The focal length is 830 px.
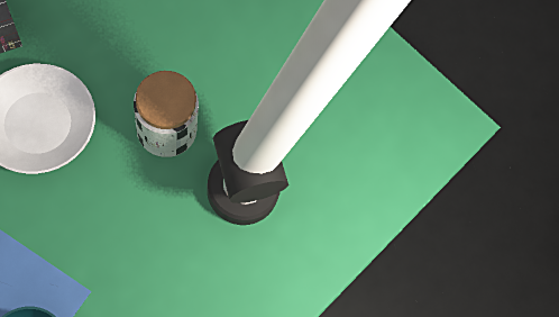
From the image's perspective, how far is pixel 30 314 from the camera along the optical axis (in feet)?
3.369

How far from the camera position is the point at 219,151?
39.53 inches

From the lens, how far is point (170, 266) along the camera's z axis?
3.578 ft

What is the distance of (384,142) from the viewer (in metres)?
1.183

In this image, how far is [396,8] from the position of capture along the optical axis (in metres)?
0.643

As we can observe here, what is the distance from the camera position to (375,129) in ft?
3.896

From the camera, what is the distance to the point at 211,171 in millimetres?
1104

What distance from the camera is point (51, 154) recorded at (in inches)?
43.77
